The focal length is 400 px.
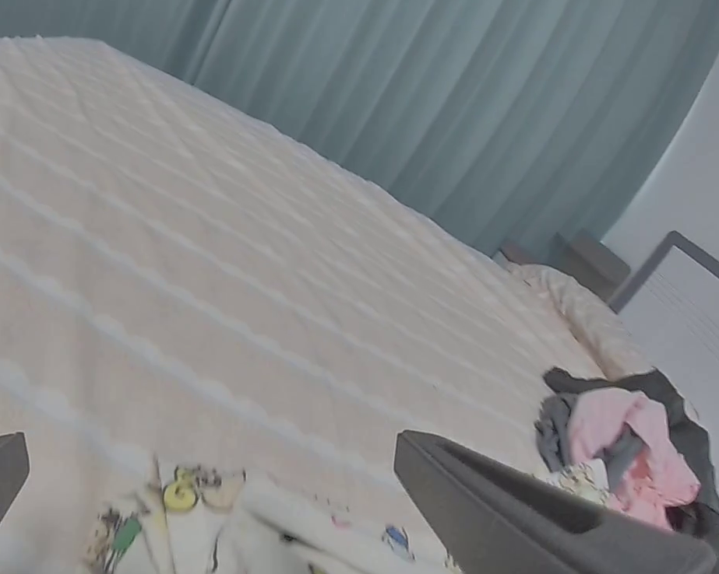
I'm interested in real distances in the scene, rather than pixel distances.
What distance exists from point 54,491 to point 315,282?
362mm

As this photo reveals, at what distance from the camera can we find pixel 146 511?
170mm

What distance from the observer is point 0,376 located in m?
0.157

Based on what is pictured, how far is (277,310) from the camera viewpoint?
38.3cm

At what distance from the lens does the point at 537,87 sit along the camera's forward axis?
4.459 feet

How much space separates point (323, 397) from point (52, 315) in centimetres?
21.8

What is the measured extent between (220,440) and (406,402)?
211 millimetres

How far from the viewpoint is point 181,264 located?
1.118 feet

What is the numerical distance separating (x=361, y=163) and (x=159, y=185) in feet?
3.536

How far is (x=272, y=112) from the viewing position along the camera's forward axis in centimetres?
129.8

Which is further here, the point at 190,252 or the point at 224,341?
the point at 190,252

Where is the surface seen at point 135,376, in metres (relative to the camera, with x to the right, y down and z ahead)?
(-0.135, 0.060, 0.224)

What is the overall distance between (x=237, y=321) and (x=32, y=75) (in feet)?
1.858

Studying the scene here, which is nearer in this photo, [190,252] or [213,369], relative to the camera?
[213,369]

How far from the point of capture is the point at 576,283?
129.5 centimetres

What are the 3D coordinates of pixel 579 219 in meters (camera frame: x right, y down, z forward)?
(0.949, -0.258, 1.724)

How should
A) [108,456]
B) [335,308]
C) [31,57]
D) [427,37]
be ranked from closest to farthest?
[108,456] → [335,308] → [31,57] → [427,37]

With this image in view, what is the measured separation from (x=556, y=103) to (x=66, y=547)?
1700 mm

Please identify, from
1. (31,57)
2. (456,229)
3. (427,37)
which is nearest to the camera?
(31,57)

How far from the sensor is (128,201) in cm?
36.1

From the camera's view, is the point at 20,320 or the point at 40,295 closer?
the point at 20,320

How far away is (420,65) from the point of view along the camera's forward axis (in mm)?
1281

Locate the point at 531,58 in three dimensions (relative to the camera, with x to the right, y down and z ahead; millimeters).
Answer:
(646, -749, 1308)
